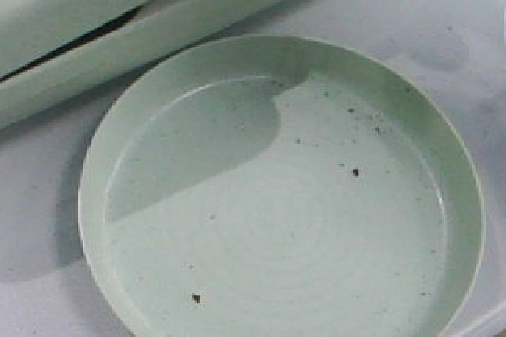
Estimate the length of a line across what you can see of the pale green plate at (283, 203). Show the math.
Real size ≈ 18.6 cm
Opposite edges: (81, 201), (481, 225)
Apparent size = sqrt((481 - 81)^2 + (225 - 201)^2) = 401 px
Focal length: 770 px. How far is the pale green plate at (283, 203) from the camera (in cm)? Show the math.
Depth = focal length * real size / apparent size = 770 * 18.6 / 401 = 35.7 cm
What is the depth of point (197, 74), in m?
0.39
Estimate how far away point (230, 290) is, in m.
0.35
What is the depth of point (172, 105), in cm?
38.6
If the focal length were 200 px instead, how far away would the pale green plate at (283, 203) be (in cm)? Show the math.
Depth = focal length * real size / apparent size = 200 * 18.6 / 401 = 9.3 cm
